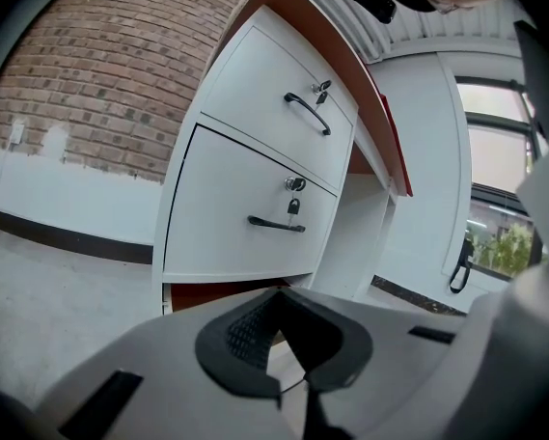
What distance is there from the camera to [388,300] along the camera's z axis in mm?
855

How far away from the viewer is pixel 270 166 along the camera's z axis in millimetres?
197

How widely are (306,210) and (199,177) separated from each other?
7.35 inches

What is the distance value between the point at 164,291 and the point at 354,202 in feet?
2.860

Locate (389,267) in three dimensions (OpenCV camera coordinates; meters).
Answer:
(0.927, 0.392, 0.971)

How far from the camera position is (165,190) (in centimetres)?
12.6

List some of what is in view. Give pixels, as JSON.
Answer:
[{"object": "brick wall", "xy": [109, 77]}]

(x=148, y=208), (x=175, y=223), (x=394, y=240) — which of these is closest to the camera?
(x=175, y=223)

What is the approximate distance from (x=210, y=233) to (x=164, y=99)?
72.0 centimetres

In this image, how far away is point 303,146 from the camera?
22.2cm

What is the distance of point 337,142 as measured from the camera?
27.3 centimetres

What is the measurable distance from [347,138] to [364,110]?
0.441 feet

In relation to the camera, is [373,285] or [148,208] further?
[373,285]

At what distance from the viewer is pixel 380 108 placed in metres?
0.273

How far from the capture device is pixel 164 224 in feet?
0.436

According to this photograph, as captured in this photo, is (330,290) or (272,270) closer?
(272,270)

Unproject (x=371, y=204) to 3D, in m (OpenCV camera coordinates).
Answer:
(0.519, -0.083, 0.688)

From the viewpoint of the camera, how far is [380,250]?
0.862 metres
